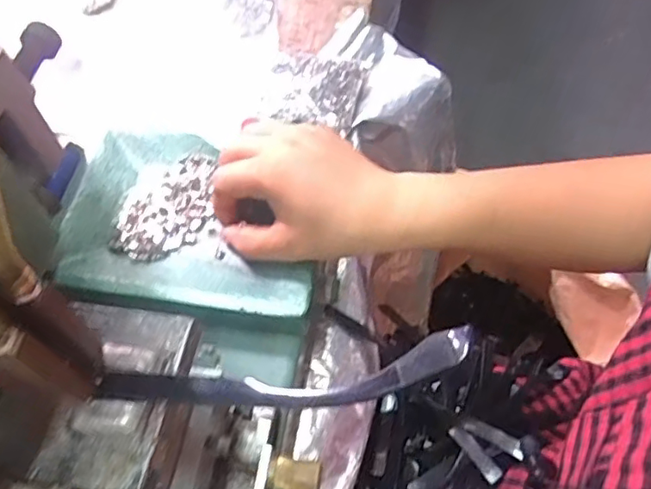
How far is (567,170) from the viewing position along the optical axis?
413 millimetres

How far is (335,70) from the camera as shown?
2.148ft

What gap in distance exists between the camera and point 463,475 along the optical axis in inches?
18.54

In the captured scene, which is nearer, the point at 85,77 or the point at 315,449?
the point at 315,449

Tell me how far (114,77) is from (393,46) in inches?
14.24

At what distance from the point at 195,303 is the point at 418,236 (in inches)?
6.12

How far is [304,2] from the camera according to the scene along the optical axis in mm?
894

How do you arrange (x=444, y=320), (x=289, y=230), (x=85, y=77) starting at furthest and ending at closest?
(x=444, y=320) > (x=85, y=77) > (x=289, y=230)

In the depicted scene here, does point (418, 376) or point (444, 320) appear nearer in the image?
point (418, 376)

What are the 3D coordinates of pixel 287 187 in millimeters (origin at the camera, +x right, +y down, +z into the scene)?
(-24, -36, 372)

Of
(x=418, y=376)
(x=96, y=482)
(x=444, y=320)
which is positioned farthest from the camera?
(x=444, y=320)

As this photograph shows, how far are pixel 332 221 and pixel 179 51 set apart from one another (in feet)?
1.637

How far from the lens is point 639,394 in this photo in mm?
288

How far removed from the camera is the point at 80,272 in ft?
1.369

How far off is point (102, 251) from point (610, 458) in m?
0.354

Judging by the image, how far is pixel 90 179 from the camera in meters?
0.470

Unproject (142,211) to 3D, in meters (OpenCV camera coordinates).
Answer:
(-0.143, -0.026, 0.457)

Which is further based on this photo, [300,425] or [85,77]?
[85,77]

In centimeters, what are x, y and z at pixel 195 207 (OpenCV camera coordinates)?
(-10.3, -3.0, 46.1)

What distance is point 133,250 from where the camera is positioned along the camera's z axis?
0.436 meters

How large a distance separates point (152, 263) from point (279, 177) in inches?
4.92

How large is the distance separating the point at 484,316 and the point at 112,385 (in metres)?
0.962

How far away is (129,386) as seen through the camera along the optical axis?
0.229 meters
